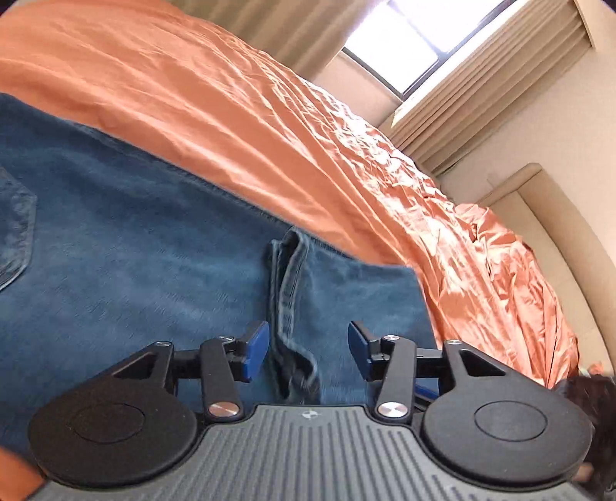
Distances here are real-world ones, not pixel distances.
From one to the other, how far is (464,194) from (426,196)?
41.53 inches

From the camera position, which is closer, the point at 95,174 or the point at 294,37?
the point at 95,174

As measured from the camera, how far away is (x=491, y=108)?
148.7 cm

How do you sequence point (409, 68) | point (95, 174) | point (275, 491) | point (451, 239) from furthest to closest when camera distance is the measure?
1. point (409, 68)
2. point (451, 239)
3. point (95, 174)
4. point (275, 491)

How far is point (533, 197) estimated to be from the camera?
122.3 cm

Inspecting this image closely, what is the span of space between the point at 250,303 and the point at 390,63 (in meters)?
1.846

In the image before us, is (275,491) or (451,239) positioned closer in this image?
(275,491)

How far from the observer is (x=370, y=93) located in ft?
5.006

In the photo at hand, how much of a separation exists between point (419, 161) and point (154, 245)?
195.5cm

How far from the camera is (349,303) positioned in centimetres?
30.4

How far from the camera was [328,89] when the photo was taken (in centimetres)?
146.8

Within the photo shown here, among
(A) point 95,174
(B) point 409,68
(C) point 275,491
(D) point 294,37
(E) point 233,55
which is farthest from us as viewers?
(B) point 409,68

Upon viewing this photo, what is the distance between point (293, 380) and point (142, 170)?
8.84 inches

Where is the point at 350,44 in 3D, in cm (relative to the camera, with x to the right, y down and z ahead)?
(24.0, -125.1, 132.9)

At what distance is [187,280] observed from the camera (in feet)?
0.676

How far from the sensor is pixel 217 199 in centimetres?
26.3

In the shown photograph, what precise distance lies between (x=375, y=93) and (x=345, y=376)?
5.724 feet

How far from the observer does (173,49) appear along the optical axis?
1.276 ft

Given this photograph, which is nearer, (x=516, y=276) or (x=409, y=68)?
(x=516, y=276)

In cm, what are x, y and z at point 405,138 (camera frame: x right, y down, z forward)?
(61.2, -75.8, 164.1)

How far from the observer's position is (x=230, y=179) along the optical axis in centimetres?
29.3

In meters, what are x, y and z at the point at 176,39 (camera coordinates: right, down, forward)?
(-0.279, -0.458, 0.422)

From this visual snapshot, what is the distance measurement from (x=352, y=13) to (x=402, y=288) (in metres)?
1.415
